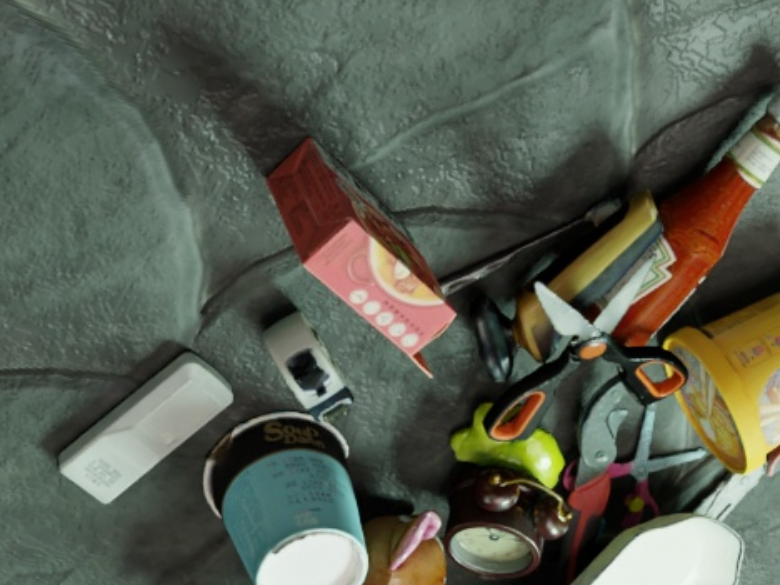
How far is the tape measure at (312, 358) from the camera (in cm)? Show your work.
Edge pixels: (274, 321), (334, 420)
Physical size across the view ~ 7.8 cm
Size in pixels = sqrt((334 - 274)**2 + (420 - 321)**2) = 116 px
Focal length ~ 1530 px
Depth = focal length * physical size / size in pixels = 1530 * 7.8 / 116 = 102.9 cm
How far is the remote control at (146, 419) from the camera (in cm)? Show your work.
Edge pixels: (75, 484), (216, 370)
Physical size across the view ~ 12.5 cm
Size in pixels = sqrt((216 - 75)**2 + (484 - 370)**2) = 181 px
Depth = focal length * physical size / size in pixels = 1530 * 12.5 / 181 = 105.7 cm
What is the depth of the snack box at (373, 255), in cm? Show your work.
Edge pixels: (275, 168), (440, 335)
Physical size across the view ~ 14.9 cm
Size in pixels = sqrt((440 - 275)**2 + (335 - 168)**2) = 235 px
Depth = focal length * physical size / size in pixels = 1530 * 14.9 / 235 = 97.0 cm
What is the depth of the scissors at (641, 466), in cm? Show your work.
Edge pixels: (579, 534), (702, 450)
Physical size across the view ~ 12.0 cm
Size in pixels = sqrt((702 - 579)**2 + (534 - 450)**2) = 149 px
Depth = focal length * physical size / size in pixels = 1530 * 12.0 / 149 = 123.2 cm
